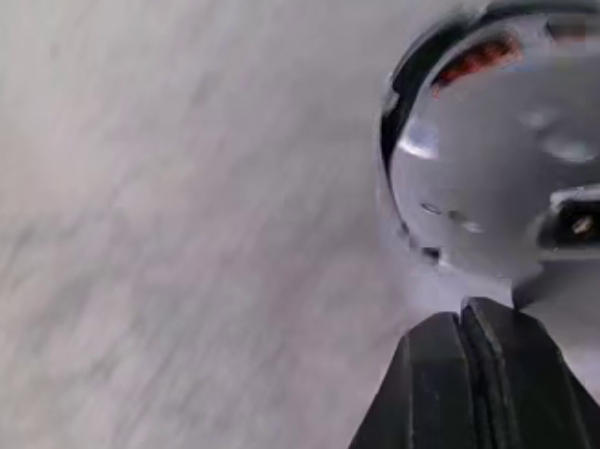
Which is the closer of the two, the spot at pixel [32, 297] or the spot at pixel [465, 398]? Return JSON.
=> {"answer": "spot at pixel [465, 398]"}
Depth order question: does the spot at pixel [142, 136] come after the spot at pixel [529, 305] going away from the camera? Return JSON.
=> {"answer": true}
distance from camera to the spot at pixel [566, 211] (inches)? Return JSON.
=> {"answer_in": 3.3}
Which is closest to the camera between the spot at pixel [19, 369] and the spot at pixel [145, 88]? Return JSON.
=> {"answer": "spot at pixel [19, 369]"}
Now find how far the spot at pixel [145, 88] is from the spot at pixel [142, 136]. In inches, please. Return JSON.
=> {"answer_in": 0.6}
